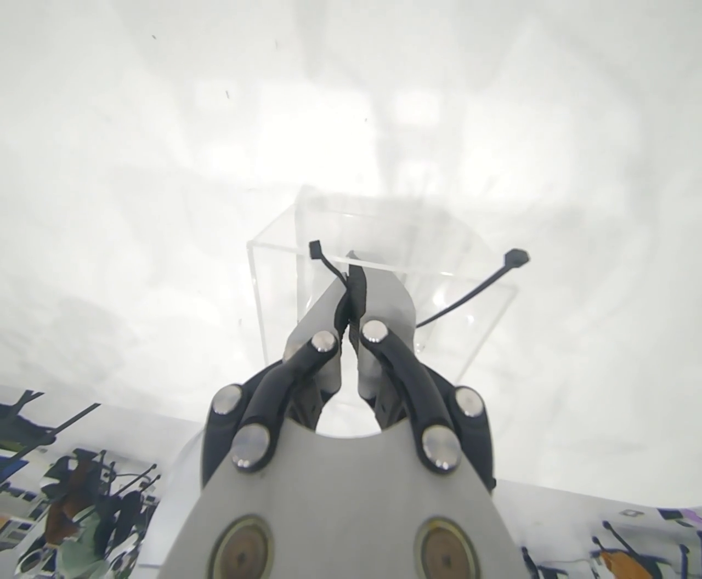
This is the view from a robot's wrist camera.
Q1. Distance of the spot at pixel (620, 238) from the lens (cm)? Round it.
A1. 11 centimeters or so.

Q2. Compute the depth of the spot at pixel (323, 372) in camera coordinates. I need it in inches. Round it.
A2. 3 inches or so.

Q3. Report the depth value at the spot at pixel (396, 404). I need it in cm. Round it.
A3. Close to 8 centimeters.

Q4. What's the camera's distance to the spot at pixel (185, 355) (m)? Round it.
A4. Roughly 0.21 meters from the viewpoint.

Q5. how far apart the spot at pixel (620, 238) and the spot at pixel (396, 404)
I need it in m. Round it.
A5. Best guess: 0.12 meters.

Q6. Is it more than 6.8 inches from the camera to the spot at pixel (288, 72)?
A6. no

